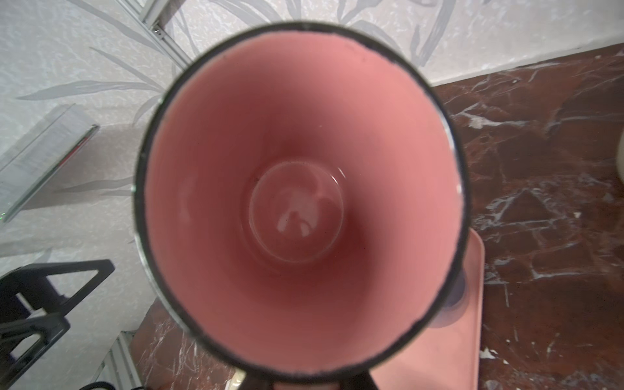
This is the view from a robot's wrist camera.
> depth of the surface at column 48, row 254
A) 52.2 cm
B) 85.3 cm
A
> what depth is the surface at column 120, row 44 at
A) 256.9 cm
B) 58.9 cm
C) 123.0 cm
B
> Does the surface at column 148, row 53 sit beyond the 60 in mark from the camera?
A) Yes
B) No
B
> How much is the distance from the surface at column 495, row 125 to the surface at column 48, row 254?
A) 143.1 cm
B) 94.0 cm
B
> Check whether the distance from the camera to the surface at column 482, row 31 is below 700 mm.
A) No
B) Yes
B
